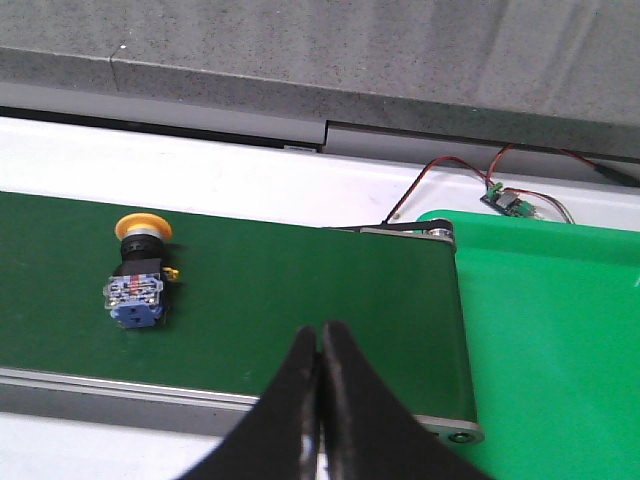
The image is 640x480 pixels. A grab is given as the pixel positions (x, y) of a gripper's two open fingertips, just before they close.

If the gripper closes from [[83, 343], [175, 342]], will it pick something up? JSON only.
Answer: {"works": false, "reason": "slips"}

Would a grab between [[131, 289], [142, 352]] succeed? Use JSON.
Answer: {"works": false, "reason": "finger_hits_object"}

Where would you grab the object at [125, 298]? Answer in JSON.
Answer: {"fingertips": [[99, 295], [185, 299]]}

